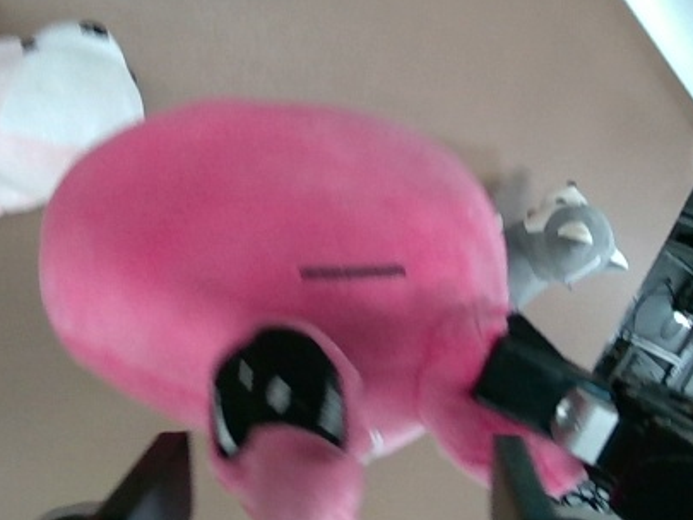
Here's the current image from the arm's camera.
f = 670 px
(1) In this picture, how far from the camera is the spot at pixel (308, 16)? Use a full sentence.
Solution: The distance between the camera and the spot at pixel (308, 16) comes out to 62.1cm.
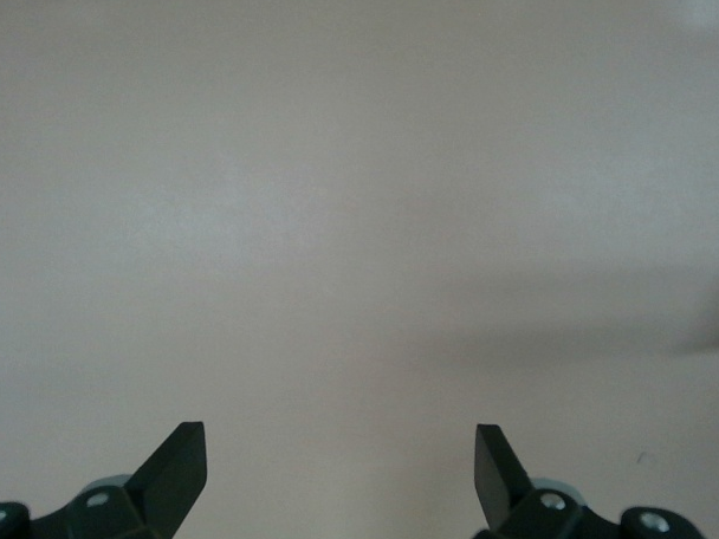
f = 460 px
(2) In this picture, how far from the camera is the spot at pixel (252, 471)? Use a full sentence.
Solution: The distance between the camera and the spot at pixel (252, 471) comes out to 63.5cm.
